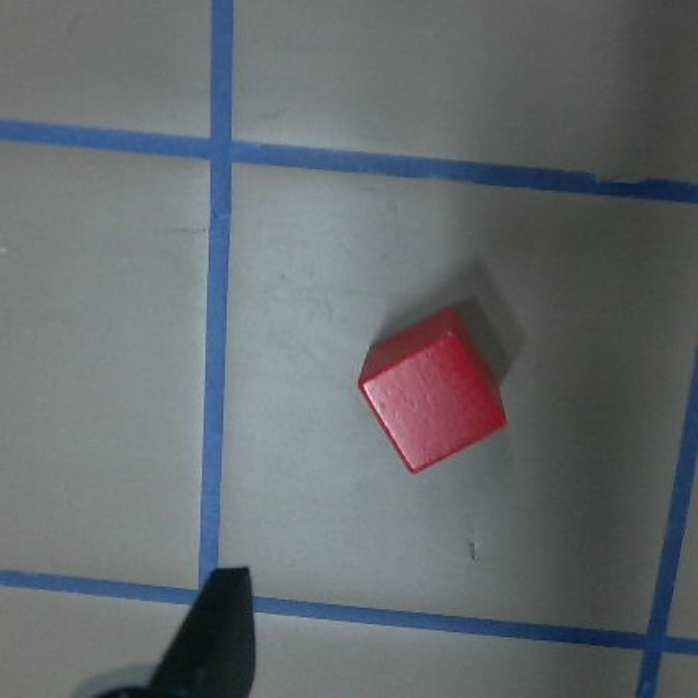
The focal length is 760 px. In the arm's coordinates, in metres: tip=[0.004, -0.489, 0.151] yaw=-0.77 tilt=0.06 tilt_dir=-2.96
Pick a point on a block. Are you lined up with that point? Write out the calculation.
Block: at (427, 385)
Spot straight below the gripper: (464, 381)
Error right in the image ≈ -0.016 m
Error up in the image ≈ -0.001 m
Image right, in the arm's axes = (cos(yaw), sin(yaw)) = (cos(-0.77), sin(-0.77)) = (0.718, -0.696)
Image up, in the arm's axes = (-sin(yaw), cos(yaw)) = (0.696, 0.718)
Move = error right * image right + error up * image up = -0.016 * (0.718, -0.696) + (-0.001) * (0.696, 0.718) = (-0.012, 0.010) m
Goal = tip + move = (0.004, -0.489) + (-0.012, 0.010) = (-0.008, -0.479) m
Length of the move = sqrt((-0.012)^2 + 0.010^2) = 0.016 m
Lined up (within 0.02 m)? 0.016 < 0.02, so yes
